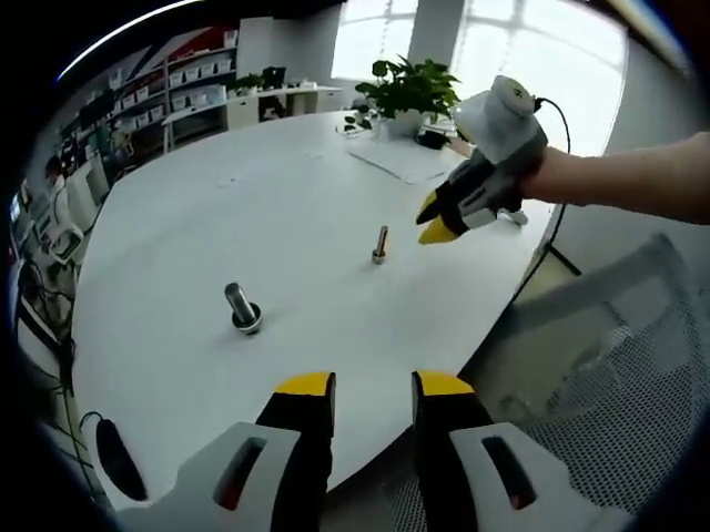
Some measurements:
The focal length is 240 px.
estimated 3D distance, the round white table at (222,211) to the thicker stud at (242,307) ... 0.278 m
Euclidean distance the surface at (247,243) to the paper sheet at (404,161) ... 0.504 m
depth to the thicker stud at (242,307) ... 0.212 m
the round white table at (222,211) depth estimate ... 0.384 m
the paper sheet at (404,161) z distance from camera ... 0.636 m
